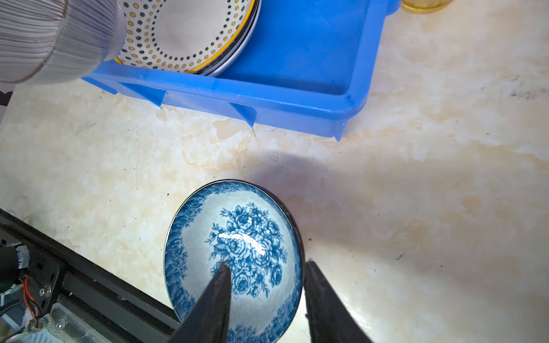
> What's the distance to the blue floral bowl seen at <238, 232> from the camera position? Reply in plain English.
It's roughly 183 millimeters from the lens.
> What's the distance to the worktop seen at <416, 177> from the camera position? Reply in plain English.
It's roughly 183 millimeters from the lens.
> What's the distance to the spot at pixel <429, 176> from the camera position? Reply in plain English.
It's roughly 181 millimeters from the lens.
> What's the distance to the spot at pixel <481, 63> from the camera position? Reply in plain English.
It's roughly 184 millimeters from the lens.
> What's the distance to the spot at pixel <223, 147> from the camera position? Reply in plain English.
It's roughly 250 millimeters from the lens.
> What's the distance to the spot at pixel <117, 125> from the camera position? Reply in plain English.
It's roughly 314 millimeters from the lens.
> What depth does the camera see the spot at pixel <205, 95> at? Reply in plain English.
Looks like 159 millimeters.
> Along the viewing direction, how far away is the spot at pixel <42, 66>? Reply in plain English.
It's about 122 millimeters away.
